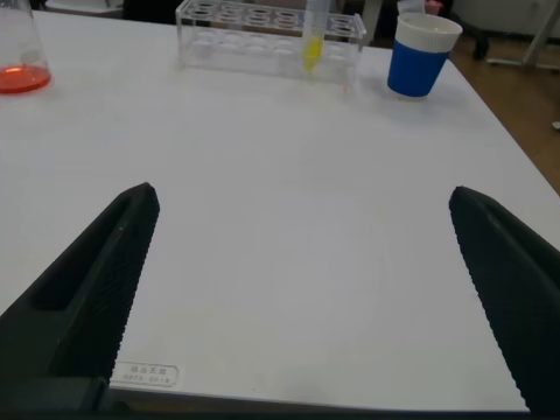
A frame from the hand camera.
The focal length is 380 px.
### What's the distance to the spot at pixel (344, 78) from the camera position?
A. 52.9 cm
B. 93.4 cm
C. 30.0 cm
A.

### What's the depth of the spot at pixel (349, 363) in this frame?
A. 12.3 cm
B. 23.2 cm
B.

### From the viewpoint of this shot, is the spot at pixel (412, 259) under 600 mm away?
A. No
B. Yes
B.

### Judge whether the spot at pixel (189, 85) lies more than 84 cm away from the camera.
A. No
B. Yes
A.

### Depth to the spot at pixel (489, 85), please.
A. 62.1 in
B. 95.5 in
B.

